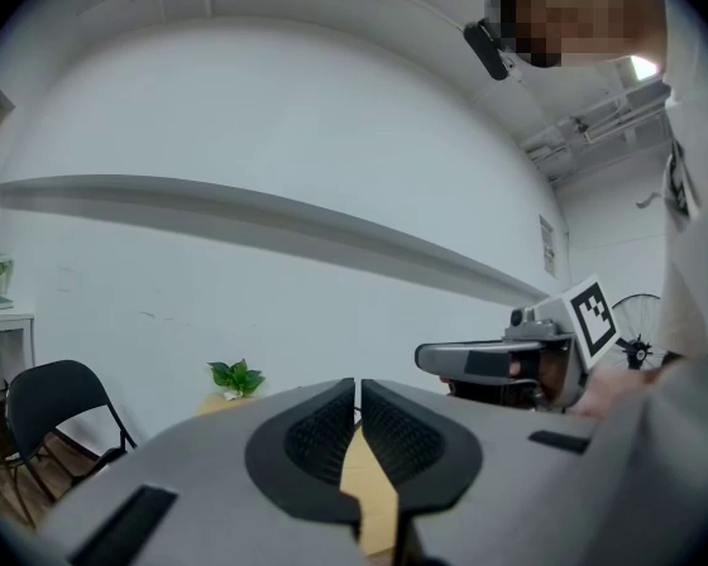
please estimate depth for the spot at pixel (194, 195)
24.3 inches
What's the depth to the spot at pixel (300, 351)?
29.6 inches
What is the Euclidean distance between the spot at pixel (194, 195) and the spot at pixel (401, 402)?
38.1 inches
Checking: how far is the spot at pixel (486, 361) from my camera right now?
4.9 inches
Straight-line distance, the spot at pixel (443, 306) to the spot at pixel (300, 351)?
31.4 inches
